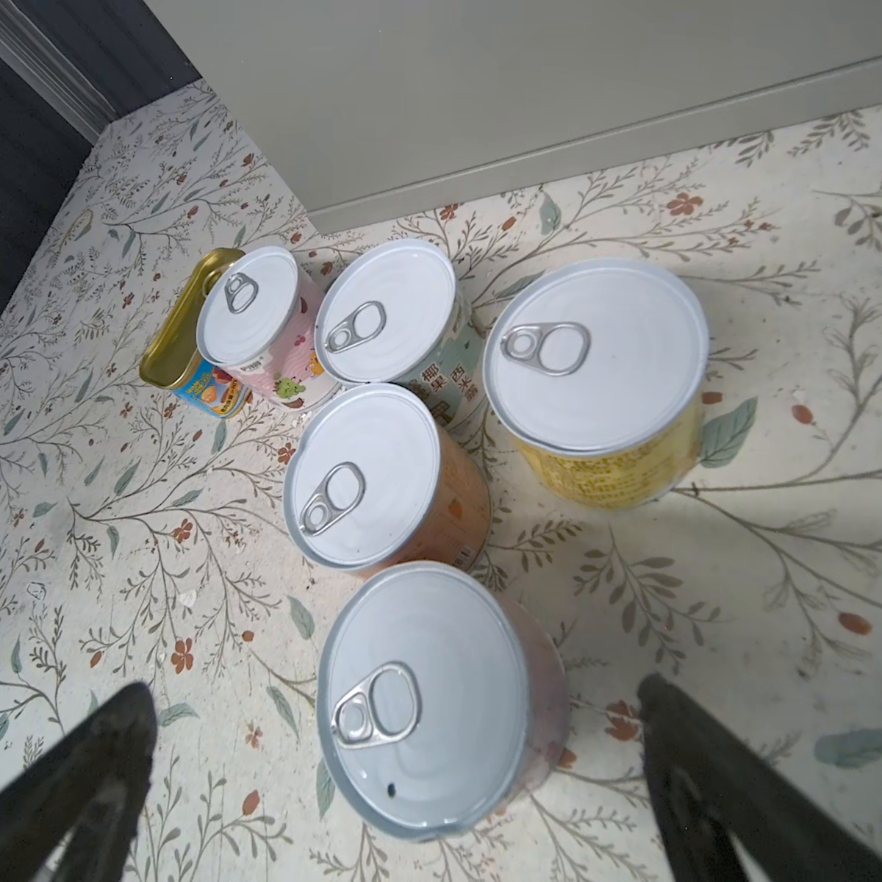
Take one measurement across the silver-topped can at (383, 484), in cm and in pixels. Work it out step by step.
Real size ~ 7.4 cm
Edge pixels: (374, 384), (391, 565)
Apparent size = sqrt((391 - 374)**2 + (565 - 384)**2) = 182 px
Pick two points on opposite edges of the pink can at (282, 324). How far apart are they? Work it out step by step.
Real size ~ 6.7 cm
Edge pixels: (244, 384), (312, 280)
Apparent size = sqrt((312 - 244)**2 + (384 - 280)**2) = 124 px
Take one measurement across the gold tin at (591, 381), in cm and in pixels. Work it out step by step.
Real size ~ 7.2 cm
Edge pixels: (484, 373), (699, 390)
Apparent size = sqrt((699 - 484)**2 + (390 - 373)**2) = 216 px
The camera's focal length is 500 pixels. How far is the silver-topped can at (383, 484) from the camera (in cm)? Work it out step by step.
Depth = focal length * real size / apparent size = 500 * 7.4 / 182 = 20.3 cm
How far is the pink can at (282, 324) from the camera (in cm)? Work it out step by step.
Depth = focal length * real size / apparent size = 500 * 6.7 / 124 = 27.0 cm
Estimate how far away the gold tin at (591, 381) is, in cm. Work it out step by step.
Depth = focal length * real size / apparent size = 500 * 7.2 / 216 = 16.7 cm
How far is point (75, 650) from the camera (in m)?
0.329
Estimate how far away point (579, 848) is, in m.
0.171
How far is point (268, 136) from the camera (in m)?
0.312
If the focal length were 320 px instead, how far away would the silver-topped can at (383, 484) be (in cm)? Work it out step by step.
Depth = focal length * real size / apparent size = 320 * 7.4 / 182 = 13.0 cm
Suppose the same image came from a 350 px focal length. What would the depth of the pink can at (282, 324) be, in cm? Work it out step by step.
Depth = focal length * real size / apparent size = 350 * 6.7 / 124 = 18.9 cm
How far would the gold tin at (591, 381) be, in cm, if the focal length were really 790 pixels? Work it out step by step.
Depth = focal length * real size / apparent size = 790 * 7.2 / 216 = 26.3 cm
